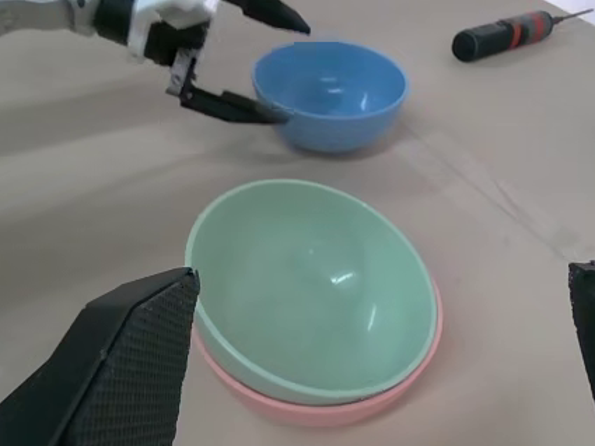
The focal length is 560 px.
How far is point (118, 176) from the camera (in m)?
0.42
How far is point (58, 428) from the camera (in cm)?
5.6
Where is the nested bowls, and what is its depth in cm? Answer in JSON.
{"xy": [311, 284], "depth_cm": 34.5}
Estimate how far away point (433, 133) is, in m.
0.50
